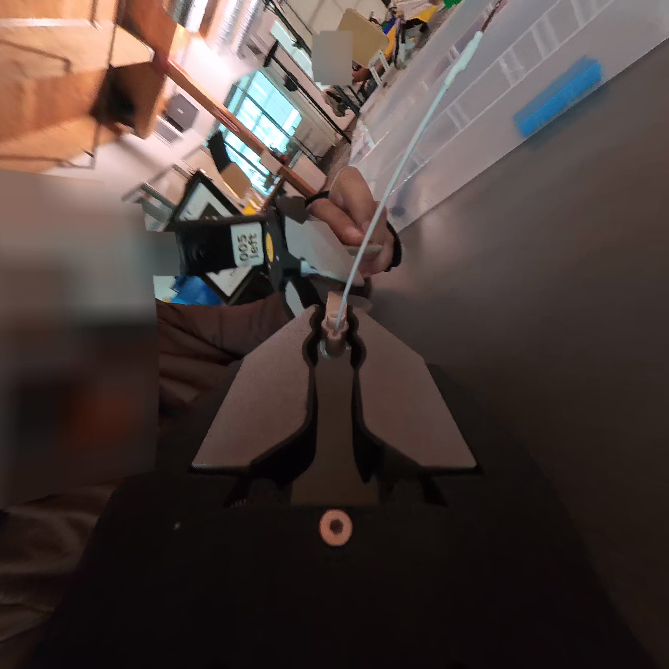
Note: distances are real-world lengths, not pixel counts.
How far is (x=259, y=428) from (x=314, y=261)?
4.70 inches

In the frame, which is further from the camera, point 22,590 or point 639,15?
point 22,590

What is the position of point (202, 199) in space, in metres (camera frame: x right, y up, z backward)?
(-0.378, 0.387, -0.802)

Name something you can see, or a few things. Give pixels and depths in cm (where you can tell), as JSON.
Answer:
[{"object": "small beige plug", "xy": [333, 318], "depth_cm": 12.6}, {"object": "thin white cable", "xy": [398, 174]}, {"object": "clear bin", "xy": [488, 83]}]

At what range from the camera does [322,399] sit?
12.41 inches

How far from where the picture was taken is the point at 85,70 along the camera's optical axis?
10.102 feet

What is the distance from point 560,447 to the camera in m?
0.132

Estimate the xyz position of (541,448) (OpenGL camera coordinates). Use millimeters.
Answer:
(102, -56, -138)

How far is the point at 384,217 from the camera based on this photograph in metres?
0.228

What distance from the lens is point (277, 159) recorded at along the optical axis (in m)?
4.558

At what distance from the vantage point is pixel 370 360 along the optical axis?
0.316 ft

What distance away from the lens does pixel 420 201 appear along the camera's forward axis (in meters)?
0.339

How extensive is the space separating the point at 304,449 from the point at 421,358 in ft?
0.165

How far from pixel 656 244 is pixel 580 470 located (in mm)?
124

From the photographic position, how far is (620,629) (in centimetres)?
4.2

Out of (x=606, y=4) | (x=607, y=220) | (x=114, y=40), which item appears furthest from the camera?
(x=114, y=40)

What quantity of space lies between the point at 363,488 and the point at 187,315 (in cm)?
41.1

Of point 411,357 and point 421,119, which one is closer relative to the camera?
point 411,357
